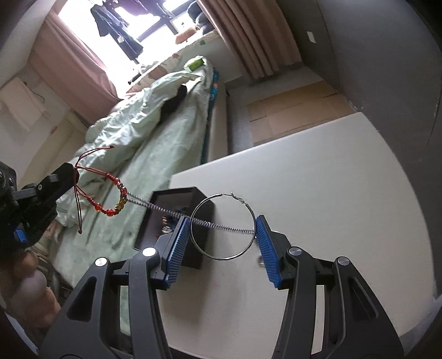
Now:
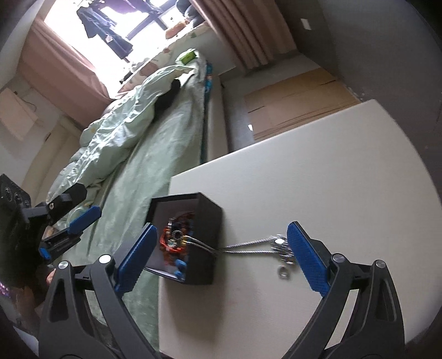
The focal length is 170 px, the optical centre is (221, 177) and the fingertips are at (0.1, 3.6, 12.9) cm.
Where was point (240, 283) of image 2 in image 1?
[224, 269]
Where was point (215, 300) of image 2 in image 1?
[201, 283]
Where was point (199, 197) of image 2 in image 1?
[194, 191]
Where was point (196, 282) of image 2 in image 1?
[186, 265]
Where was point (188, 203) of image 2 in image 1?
[184, 196]
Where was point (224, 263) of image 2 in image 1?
[212, 250]
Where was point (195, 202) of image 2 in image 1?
[190, 195]
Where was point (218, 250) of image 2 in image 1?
[207, 238]
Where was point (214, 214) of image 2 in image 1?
[206, 207]
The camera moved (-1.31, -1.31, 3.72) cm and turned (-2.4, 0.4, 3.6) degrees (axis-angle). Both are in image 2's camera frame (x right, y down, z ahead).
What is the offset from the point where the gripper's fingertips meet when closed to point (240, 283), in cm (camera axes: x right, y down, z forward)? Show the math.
Match in image 1: (224, 269)
Lens distortion: too large to triangulate
Estimated depth ≈ 18.0 cm
Right of the camera ≈ 2.3 cm
Down from the camera ≈ 13.2 cm
Offset = (right, down, depth) − fingertips = (2.3, 13.2, 18.0) − (0.1, 3.6, 12.9) = (2.2, 9.6, 5.1) cm
Would closing now pinch that exact spot? no
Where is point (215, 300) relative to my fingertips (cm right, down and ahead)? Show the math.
Match in image 1: (201, 283)
Lens distortion: too large to triangulate
Estimated depth ≈ 18.1 cm
Right of the camera ≈ -0.9 cm
Down from the camera ≈ 16.3 cm
Offset = (right, down, depth) − fingertips = (-0.9, 16.3, 18.1) − (0.1, 3.6, 12.9) = (-1.0, 12.7, 5.2) cm
Would closing now pinch that exact spot? no
